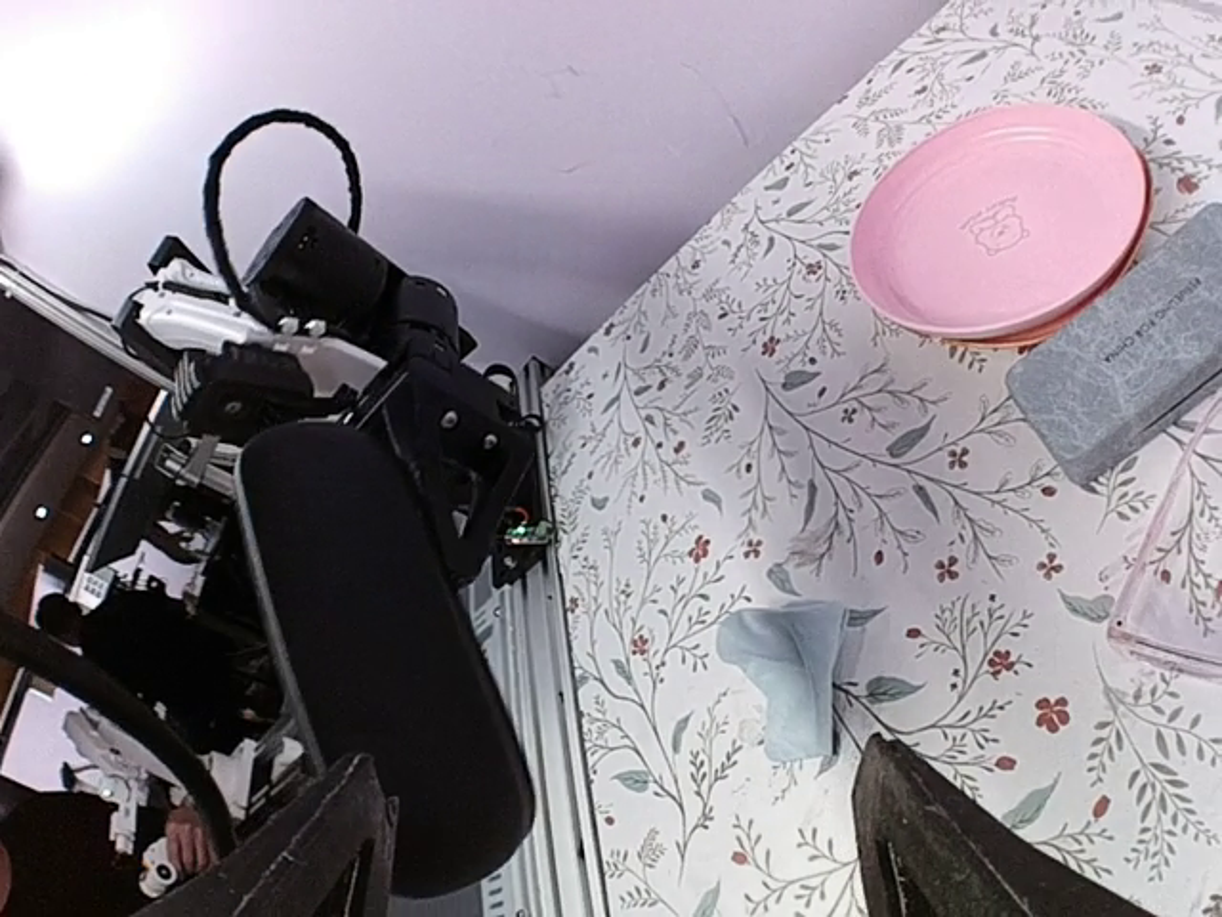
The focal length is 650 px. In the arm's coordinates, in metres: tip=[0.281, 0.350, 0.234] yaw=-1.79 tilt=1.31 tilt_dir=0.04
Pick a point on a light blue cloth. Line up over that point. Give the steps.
Light blue cloth: pixel (787, 648)
Going straight down, the gripper lands at: (997, 834)
Error right in the image ≈ -0.072 m
Error up in the image ≈ 0.117 m
Image right, in the arm's axes = (cos(yaw), sin(yaw)) = (cos(-1.79), sin(-1.79)) = (-0.217, -0.976)
Image up, in the arm's axes = (-sin(yaw), cos(yaw)) = (0.976, -0.217)
Move = error right × image right + error up × image up = -0.072 × (-0.217, -0.976) + 0.117 × (0.976, -0.217) = (0.130, 0.045) m
New position = tip + move = (0.281, 0.350) + (0.130, 0.045) = (0.411, 0.395) m
Distance to move = √(0.130² + 0.045²) = 0.138 m
Lined up before the move (within 0.02 m)? 0.138 ≥ 0.02, so no
